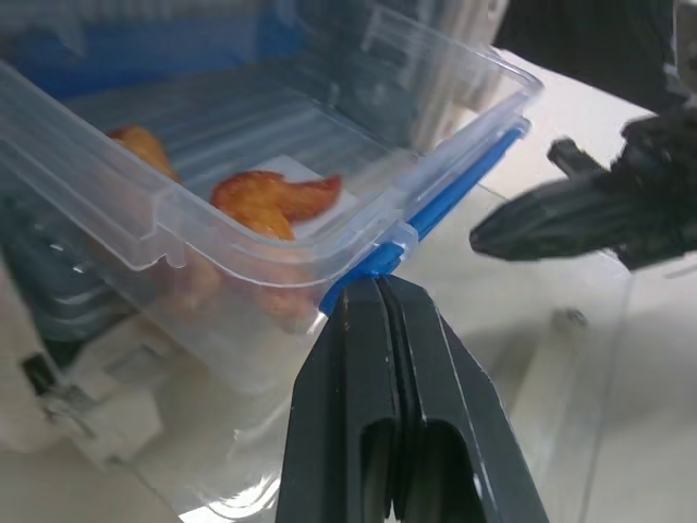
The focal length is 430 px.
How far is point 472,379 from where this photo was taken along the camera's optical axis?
64 mm

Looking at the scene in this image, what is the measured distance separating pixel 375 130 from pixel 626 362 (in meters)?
0.199

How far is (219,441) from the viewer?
0.491ft

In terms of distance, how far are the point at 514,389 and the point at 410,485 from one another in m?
0.151

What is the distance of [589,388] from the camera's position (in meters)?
0.202

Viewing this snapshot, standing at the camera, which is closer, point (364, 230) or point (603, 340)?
point (364, 230)

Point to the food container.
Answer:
(261,163)

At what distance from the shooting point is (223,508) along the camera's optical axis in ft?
0.456

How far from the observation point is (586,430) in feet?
0.614

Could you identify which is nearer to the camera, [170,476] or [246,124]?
[170,476]

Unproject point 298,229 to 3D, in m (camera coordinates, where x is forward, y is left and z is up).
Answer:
(0.188, 0.022, 0.015)

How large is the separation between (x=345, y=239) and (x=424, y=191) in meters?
0.038

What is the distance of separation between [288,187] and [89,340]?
98mm

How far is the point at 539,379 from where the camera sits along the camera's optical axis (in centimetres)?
20.0

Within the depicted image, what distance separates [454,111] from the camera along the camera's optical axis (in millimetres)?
260

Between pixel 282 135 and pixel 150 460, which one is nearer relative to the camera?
pixel 150 460

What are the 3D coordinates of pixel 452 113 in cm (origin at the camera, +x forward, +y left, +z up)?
(26.2, -6.3, 9.1)

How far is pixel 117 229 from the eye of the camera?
98 mm
